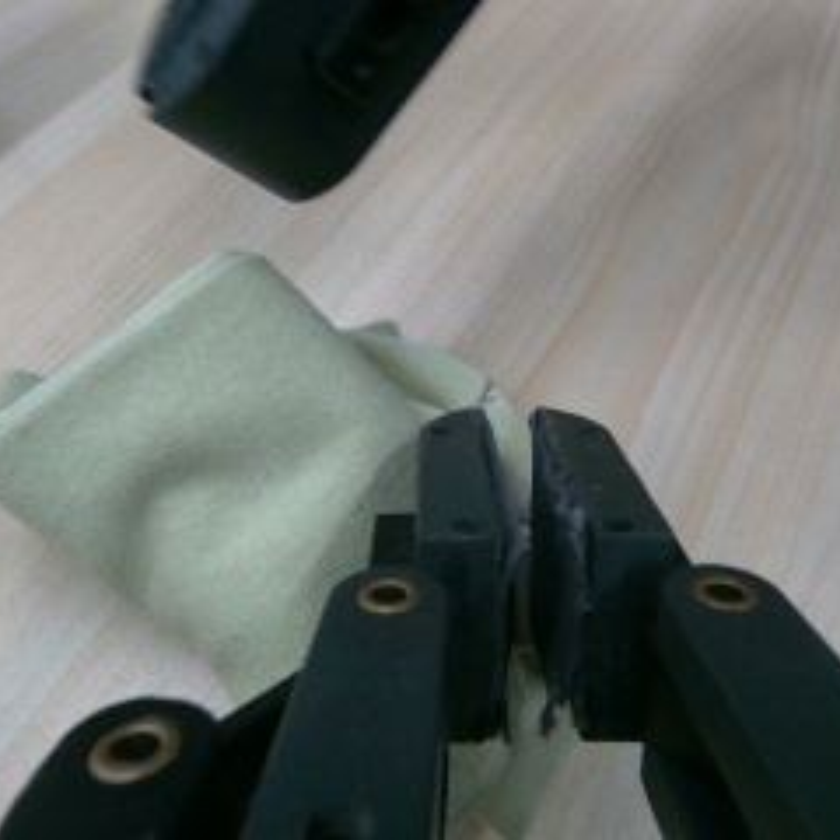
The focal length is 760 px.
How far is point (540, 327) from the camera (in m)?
0.15
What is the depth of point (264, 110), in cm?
8.7
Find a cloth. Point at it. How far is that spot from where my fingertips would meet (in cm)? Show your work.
Where the fingertips would meet: at (513, 470), depth ≈ 11.4 cm
Cloth: at (204, 460), depth ≈ 9.7 cm
Forward = object depth - fingertip depth = 9.7 - 11.4 = -1.7 cm
Right of the fingertips ≈ -4.1 cm
Down from the fingertips ≈ -0.2 cm
Straight-line distance = √(forward² + right² + down²) = √((-1.7)² + (-4.1)² + (-0.2)²) = 4.4 cm
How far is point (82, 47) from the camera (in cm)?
19.3
